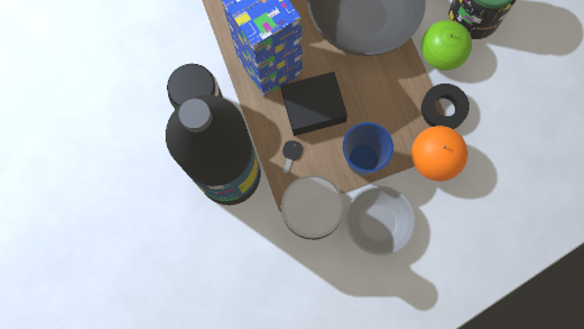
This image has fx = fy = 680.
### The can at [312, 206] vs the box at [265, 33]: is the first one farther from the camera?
Yes

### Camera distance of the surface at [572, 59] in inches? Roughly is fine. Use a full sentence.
The surface at [572, 59] is at a depth of 39 inches.

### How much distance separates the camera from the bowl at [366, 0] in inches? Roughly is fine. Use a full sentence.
The estimated depth of the bowl at [366, 0] from the camera is 40 inches.

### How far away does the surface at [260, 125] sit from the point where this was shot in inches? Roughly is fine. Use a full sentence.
Looking through the camera, the surface at [260, 125] is about 39 inches away.

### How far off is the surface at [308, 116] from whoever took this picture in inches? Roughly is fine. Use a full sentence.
The scene depth at the surface at [308, 116] is 37 inches.

